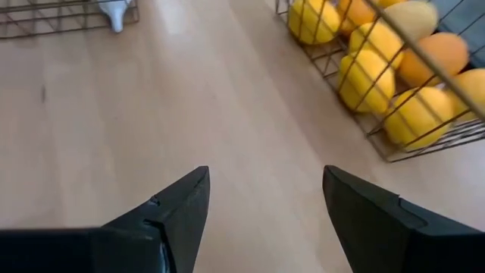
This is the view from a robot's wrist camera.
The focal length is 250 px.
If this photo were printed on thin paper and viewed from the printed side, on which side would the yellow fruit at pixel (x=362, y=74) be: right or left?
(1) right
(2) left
1
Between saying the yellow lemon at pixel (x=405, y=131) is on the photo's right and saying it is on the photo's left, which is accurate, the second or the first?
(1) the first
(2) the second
1
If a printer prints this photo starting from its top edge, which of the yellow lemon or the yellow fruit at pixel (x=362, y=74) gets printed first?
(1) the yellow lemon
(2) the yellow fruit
2
